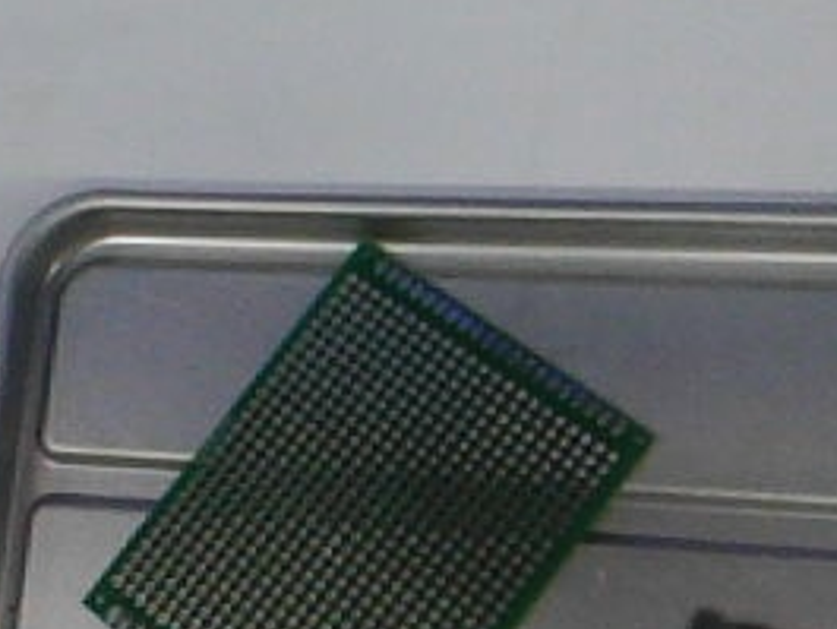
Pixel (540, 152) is 0mm above the tabletop.
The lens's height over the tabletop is 260mm.
